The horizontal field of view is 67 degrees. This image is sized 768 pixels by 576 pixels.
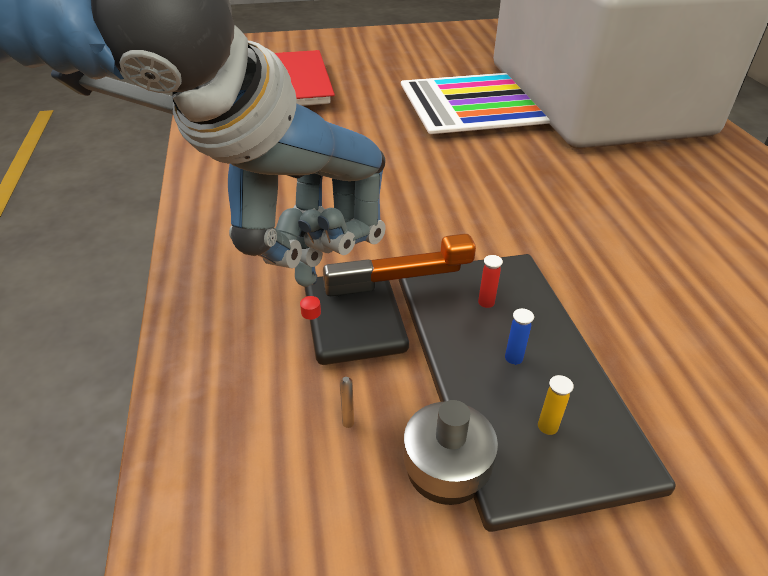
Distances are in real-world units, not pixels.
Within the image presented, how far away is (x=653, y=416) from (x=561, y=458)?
167 millimetres

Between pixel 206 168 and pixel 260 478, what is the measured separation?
2.567ft

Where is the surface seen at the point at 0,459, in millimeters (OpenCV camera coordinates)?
(-1030, 461, 1568)

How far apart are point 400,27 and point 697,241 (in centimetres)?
131.9

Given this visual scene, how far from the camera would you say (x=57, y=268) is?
2.170 metres

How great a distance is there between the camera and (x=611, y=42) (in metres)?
1.174

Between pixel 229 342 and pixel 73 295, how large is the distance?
4.777 feet

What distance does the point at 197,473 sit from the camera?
0.721 m

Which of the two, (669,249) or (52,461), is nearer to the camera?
(669,249)

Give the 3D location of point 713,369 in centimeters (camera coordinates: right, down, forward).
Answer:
(48.2, 11.9, 85.3)

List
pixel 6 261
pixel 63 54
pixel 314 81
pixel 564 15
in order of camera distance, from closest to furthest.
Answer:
pixel 63 54, pixel 564 15, pixel 314 81, pixel 6 261

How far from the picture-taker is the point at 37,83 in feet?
11.316

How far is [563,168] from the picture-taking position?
128.6cm

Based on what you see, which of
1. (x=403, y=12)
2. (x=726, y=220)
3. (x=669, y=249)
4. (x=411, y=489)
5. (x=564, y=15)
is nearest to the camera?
(x=411, y=489)

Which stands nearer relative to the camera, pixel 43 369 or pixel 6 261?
pixel 43 369

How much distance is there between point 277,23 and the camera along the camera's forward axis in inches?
169.53

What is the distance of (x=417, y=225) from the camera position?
112.0 cm

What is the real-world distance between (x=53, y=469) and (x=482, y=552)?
1.345 metres

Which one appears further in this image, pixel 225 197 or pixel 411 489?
pixel 225 197

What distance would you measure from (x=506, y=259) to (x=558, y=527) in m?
0.470

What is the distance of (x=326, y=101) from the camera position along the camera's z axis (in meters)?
1.493

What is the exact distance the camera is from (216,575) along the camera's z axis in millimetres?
629

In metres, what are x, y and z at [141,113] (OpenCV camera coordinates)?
(-1.312, -0.944, 3.158)
